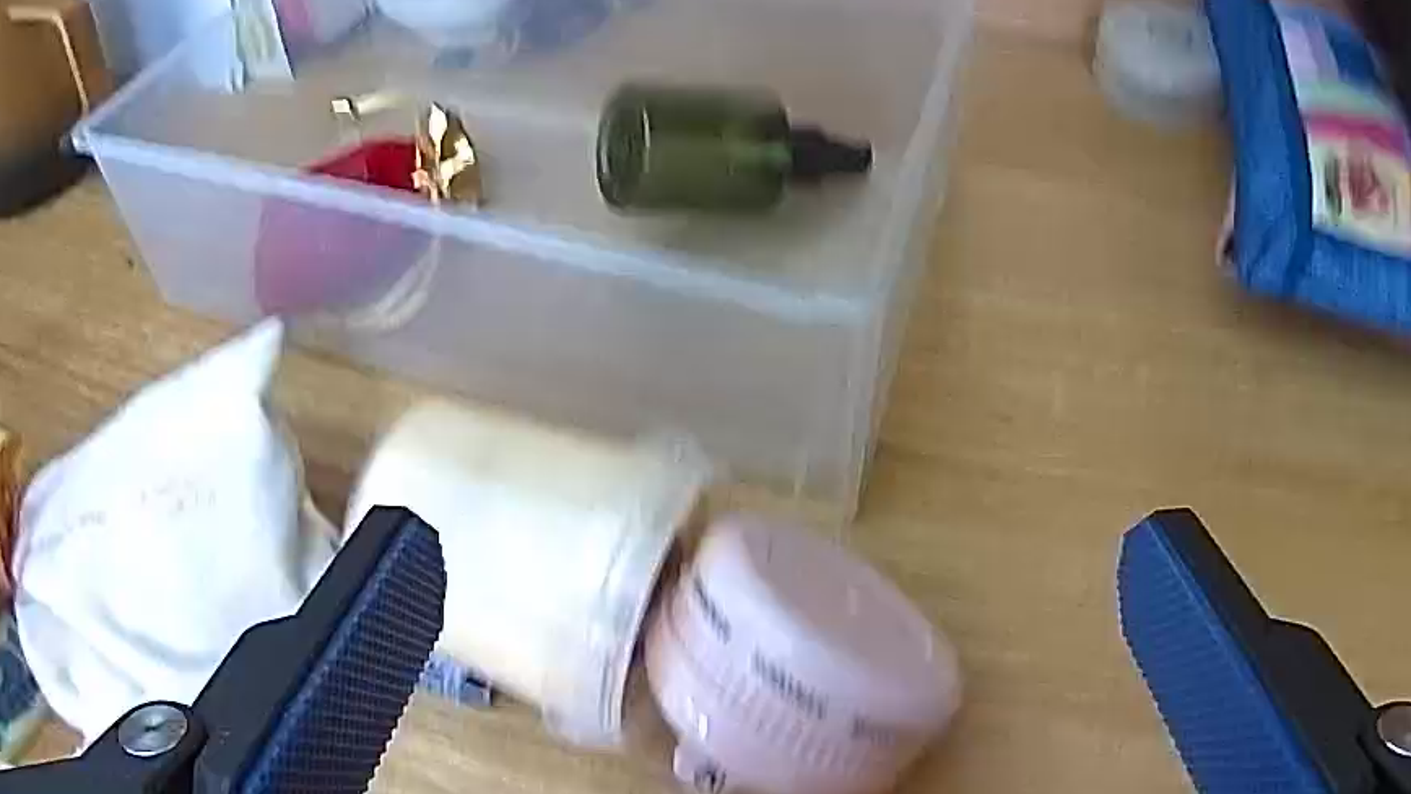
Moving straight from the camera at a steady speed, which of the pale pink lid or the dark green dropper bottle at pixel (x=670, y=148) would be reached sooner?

The pale pink lid.

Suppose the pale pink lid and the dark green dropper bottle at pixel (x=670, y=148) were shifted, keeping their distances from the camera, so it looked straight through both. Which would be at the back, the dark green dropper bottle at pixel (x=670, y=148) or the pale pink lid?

The dark green dropper bottle.

